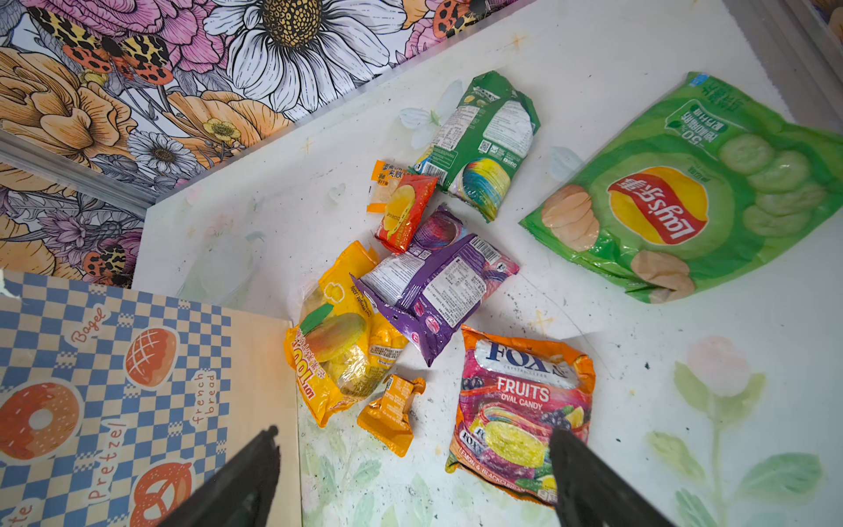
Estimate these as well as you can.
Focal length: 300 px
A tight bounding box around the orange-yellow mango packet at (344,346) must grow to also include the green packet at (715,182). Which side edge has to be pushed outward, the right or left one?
right
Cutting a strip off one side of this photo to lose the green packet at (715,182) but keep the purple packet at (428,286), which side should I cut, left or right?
right
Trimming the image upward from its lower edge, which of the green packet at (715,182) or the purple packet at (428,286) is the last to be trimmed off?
the green packet
